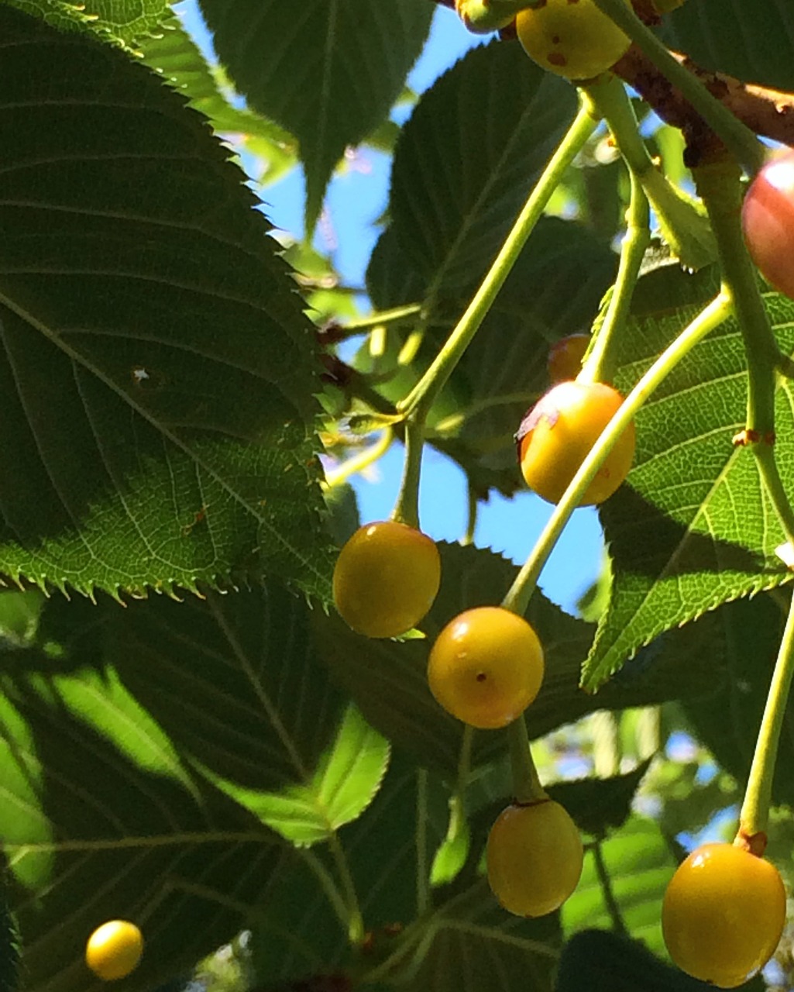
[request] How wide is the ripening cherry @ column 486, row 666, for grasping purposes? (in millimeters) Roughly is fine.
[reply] 10 millimetres.
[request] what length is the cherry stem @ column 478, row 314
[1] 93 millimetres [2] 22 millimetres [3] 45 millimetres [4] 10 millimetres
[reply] 3
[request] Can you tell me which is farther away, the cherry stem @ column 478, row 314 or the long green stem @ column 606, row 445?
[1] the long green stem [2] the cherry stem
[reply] 2
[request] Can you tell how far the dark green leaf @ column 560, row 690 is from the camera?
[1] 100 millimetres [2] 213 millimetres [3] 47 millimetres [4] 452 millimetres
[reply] 2
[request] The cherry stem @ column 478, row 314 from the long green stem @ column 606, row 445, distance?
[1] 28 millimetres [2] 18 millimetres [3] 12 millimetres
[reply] 1
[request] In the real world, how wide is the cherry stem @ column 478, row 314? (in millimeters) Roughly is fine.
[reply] 2 millimetres.
